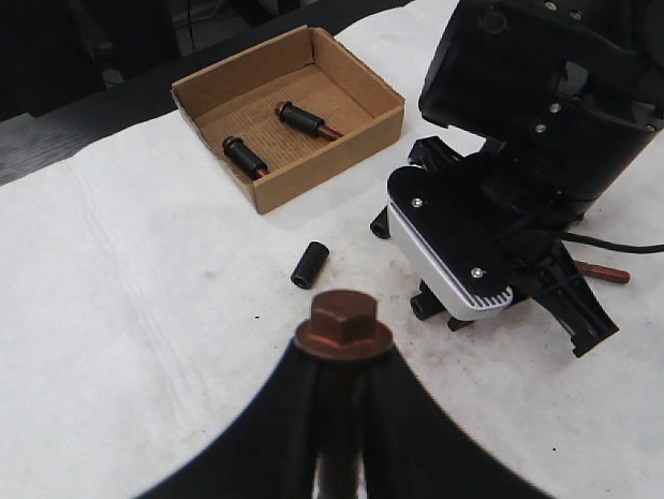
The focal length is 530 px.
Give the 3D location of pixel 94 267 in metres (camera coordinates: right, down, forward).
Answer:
(-0.186, 0.014, 0.419)

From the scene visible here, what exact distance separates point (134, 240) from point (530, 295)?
1.002 feet

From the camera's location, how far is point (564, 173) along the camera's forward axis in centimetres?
23.8

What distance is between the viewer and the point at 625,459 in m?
0.328

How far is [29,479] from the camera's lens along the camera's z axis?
0.333 meters

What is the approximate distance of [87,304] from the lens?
401 mm

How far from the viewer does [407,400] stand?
90mm

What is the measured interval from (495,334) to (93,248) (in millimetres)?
317

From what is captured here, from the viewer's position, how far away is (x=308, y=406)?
9.0 cm

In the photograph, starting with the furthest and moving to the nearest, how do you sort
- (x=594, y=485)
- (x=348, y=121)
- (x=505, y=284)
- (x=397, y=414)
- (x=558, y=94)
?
(x=348, y=121) > (x=594, y=485) > (x=505, y=284) > (x=558, y=94) > (x=397, y=414)

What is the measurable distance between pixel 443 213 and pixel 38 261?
1.096 feet

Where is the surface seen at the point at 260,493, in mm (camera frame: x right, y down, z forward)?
(-8, 28, 64)

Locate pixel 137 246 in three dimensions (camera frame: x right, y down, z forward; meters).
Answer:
(-0.157, -0.003, 0.429)

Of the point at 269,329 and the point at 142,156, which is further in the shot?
the point at 142,156

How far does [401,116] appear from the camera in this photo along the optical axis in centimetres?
45.8

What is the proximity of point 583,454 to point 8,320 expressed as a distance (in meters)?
0.403

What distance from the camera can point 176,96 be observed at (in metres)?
0.480

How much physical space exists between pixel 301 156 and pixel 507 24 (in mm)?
295

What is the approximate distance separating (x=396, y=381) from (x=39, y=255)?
413 mm

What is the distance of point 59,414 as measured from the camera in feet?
1.163

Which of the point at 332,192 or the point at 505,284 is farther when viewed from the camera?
the point at 332,192

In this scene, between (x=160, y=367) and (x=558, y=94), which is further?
(x=160, y=367)

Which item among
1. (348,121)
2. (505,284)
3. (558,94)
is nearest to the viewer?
(558,94)
